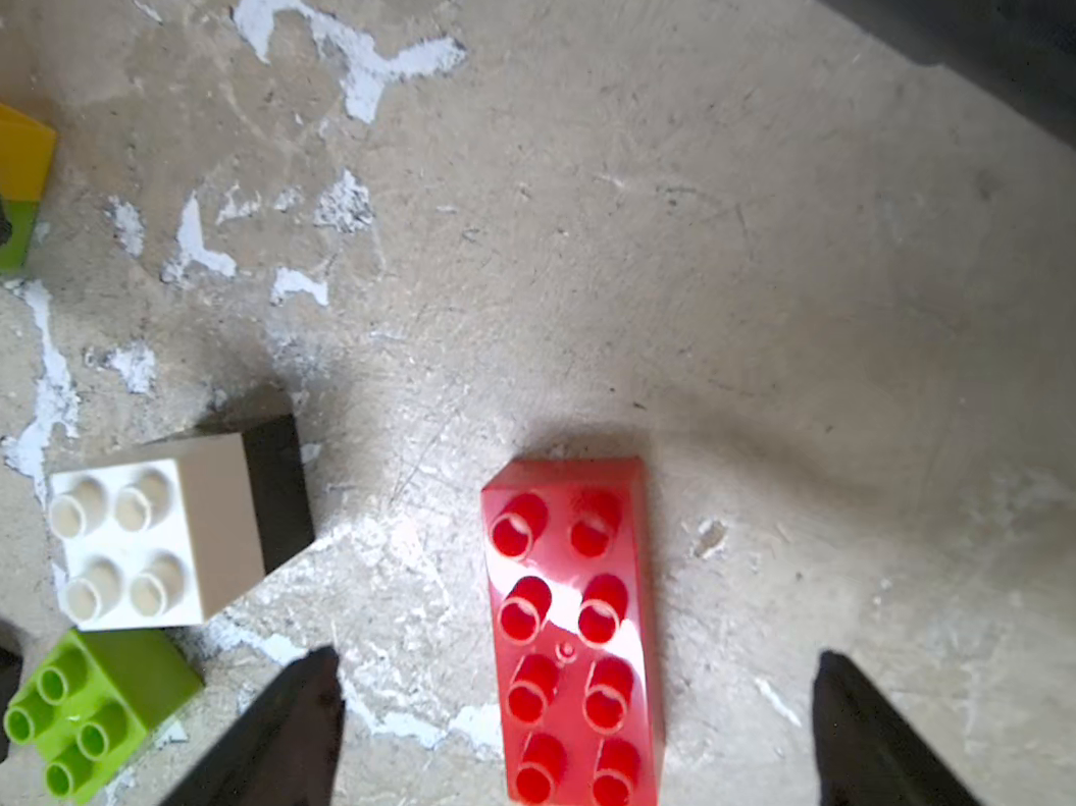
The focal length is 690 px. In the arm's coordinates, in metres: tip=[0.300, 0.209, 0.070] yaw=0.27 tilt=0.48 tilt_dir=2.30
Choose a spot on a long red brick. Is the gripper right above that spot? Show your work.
Long red brick: pixel (569, 635)
Going straight down, the gripper lands at: (615, 570)
Gap right in the image ≈ -0.010 m
Gap up in the image ≈ -0.015 m
Image right, in the arm's axes = (cos(yaw), sin(yaw)) = (cos(0.27), sin(0.27)) = (0.964, 0.267)
Image up, in the arm's axes = (-sin(yaw), cos(yaw)) = (-0.267, 0.964)
Move = gap right × image right + gap up × image up = -0.010 × (0.964, 0.267) + (-0.015) × (-0.267, 0.964) = (-0.006, -0.017) m
Goal = tip + move = (0.300, 0.209) + (-0.006, -0.017) = (0.294, 0.192) m
Length of the move = √((-0.006)² + (-0.017)²) = 0.018 m
Lined up (within 0.02 m)? 0.018 < 0.02, so yes
